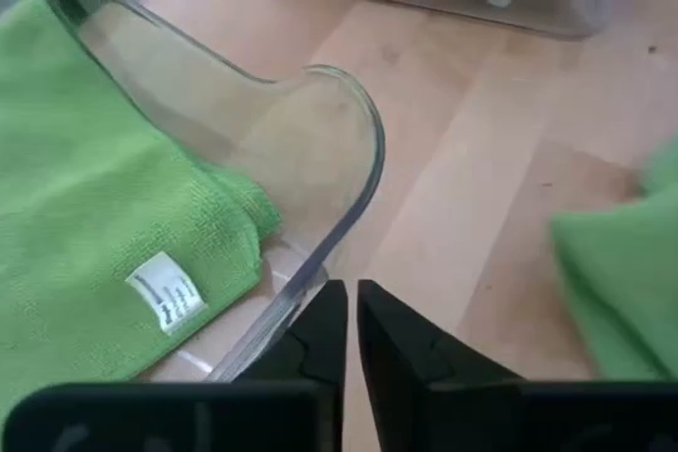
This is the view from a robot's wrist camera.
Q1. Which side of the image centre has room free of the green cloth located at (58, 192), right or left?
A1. Right.

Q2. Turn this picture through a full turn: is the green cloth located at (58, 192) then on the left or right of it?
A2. Left.

